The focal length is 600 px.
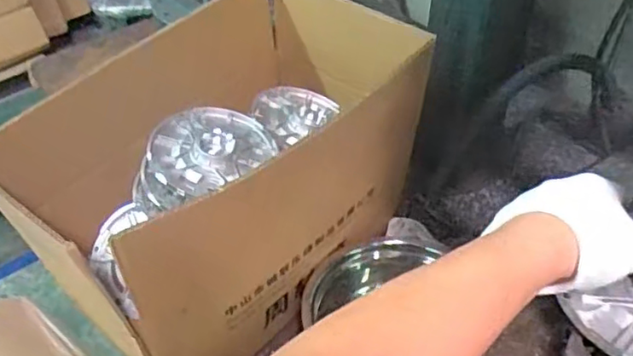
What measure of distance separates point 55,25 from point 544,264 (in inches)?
93.66

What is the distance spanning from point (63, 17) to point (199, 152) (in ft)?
6.643

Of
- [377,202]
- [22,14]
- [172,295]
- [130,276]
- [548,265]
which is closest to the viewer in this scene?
[548,265]

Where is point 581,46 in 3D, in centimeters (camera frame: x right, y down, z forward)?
(51.7, -25.7, 125.2)

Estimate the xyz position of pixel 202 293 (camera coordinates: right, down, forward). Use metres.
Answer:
(-0.122, 0.124, 0.629)

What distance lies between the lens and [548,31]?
1.272m

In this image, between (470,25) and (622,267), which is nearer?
(622,267)

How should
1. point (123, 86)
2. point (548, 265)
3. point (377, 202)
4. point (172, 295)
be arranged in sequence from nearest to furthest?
point (548, 265), point (172, 295), point (123, 86), point (377, 202)

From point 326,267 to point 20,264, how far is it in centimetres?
132.8

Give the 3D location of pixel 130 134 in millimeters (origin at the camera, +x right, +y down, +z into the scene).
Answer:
(-251, -58, 795)

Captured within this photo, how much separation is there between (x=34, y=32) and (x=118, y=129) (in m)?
1.795

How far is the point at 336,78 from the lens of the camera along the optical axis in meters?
0.836

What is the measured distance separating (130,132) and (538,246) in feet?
1.906

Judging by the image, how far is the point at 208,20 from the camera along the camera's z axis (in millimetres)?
773

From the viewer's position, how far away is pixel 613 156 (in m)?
1.011

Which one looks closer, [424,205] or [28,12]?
[424,205]

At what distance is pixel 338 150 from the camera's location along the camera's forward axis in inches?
25.45

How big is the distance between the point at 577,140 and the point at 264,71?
22.92 inches

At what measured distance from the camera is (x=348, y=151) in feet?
2.187

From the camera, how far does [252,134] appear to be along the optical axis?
0.666 m

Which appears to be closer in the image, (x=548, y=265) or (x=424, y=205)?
(x=548, y=265)

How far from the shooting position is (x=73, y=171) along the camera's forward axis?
2.454 feet

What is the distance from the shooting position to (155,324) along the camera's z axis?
1.995ft
